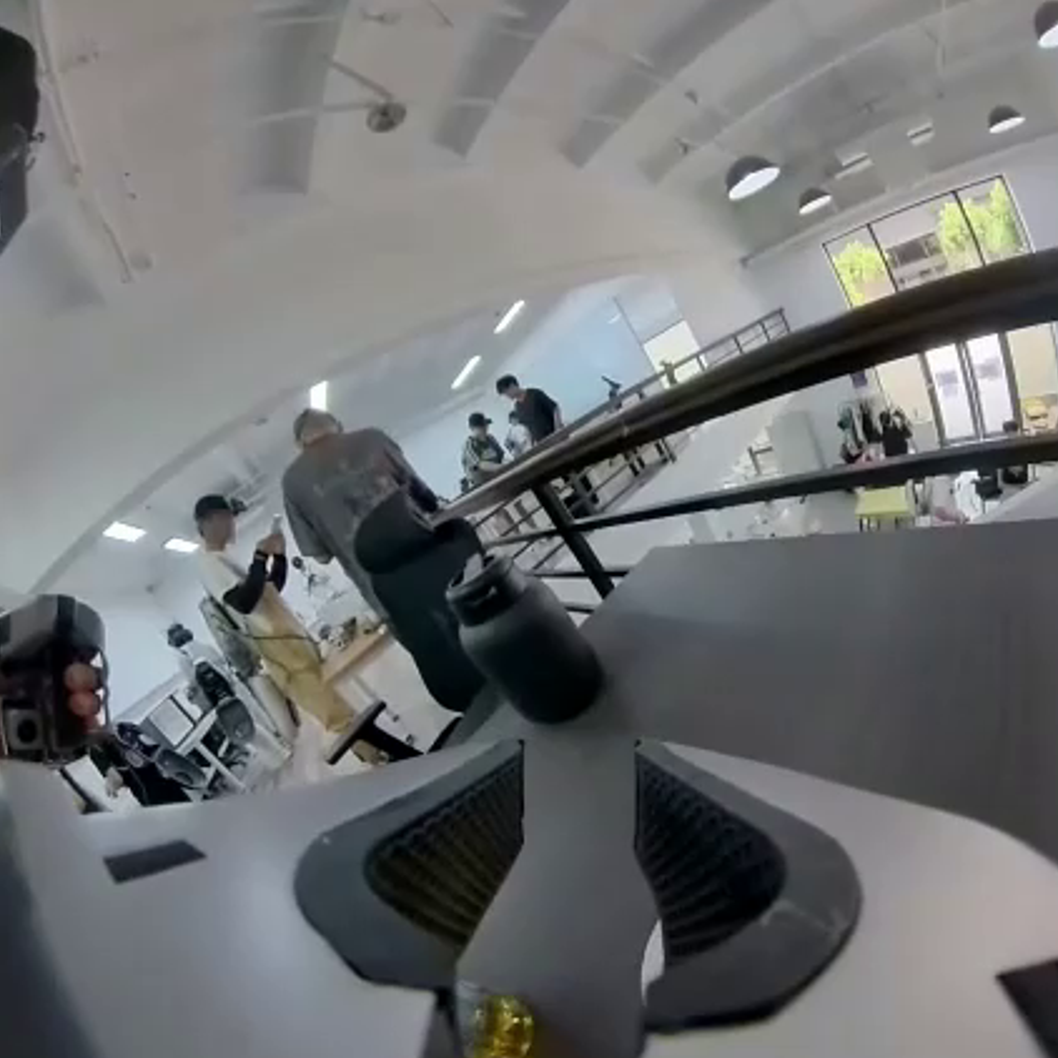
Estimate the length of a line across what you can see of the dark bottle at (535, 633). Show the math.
True size: about 12.4 cm
Endpoints: (484, 674), (565, 611)
Apparent size = sqrt((565 - 484)^2 + (674 - 611)^2) = 103 px
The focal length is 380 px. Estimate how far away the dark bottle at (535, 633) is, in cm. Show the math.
Distance = focal length * true size / apparent size = 380 * 12.4 / 103 = 45.7 cm
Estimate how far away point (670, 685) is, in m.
0.40
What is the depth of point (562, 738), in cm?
42.3
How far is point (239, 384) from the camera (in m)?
1.55
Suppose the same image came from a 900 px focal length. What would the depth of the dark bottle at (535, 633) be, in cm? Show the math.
Distance = focal length * true size / apparent size = 900 * 12.4 / 103 = 108.3 cm
